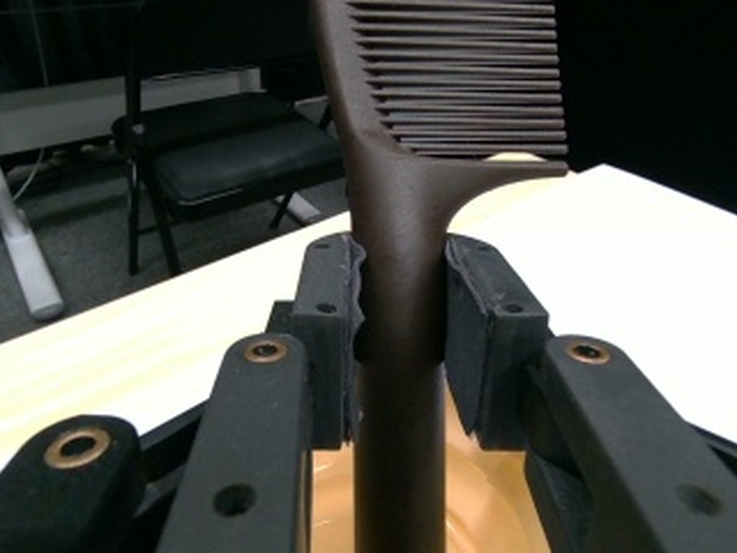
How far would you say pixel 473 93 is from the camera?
108 millimetres

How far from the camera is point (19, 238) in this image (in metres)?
1.315

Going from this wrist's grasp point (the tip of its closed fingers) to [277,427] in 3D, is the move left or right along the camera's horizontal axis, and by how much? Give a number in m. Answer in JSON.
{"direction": "left", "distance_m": 0.020}

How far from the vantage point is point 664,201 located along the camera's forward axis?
45.1cm

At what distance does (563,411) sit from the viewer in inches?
2.66

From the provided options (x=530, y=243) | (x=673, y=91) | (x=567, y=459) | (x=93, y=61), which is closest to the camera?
(x=567, y=459)

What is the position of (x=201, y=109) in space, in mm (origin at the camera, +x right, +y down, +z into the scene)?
(-371, -372, 1106)

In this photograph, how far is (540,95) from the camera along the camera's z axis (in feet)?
0.364

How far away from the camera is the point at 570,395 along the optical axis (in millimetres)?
66

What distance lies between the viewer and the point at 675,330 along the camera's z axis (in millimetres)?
311

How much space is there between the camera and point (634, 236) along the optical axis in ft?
1.303

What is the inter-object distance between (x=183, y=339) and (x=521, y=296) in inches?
10.20

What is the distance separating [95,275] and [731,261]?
1342mm

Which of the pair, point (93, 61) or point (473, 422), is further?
point (93, 61)

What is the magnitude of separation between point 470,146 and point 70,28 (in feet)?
5.756

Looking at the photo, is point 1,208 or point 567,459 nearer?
point 567,459

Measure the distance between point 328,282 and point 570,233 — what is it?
346 millimetres

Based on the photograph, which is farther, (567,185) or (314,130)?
(314,130)

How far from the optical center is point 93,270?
130.5 centimetres

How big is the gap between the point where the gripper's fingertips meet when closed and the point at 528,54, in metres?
0.058

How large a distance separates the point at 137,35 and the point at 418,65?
0.729m

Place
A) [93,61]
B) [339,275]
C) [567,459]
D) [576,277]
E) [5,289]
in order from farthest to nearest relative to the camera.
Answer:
[93,61], [5,289], [576,277], [339,275], [567,459]

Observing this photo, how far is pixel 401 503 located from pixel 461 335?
3.8 centimetres

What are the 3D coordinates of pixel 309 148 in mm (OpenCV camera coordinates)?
(-119, -258, 1010)

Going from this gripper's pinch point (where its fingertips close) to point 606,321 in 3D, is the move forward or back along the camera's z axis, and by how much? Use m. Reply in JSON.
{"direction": "forward", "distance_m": 0.200}

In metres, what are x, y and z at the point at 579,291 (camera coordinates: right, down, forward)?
(0.140, 0.010, 0.334)

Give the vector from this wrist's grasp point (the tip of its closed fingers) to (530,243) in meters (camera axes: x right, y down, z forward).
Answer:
(0.113, -0.027, 0.265)
